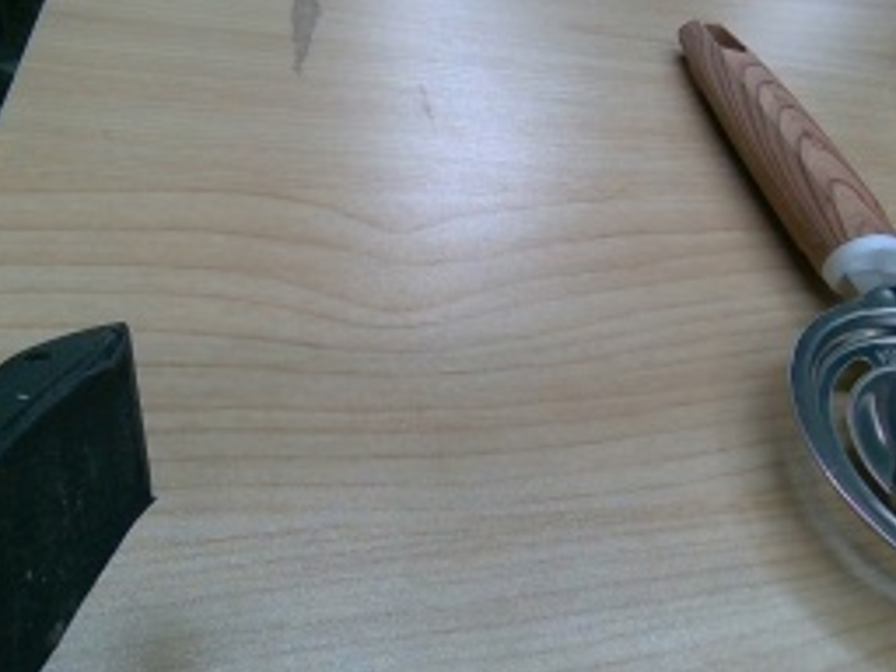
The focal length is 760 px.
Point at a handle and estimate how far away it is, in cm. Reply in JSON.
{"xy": [824, 204], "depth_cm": 17.8}
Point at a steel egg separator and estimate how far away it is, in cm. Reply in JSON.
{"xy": [855, 358], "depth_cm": 15.7}
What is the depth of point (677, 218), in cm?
19.5
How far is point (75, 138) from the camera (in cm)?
18.1
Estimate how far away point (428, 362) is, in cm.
15.2
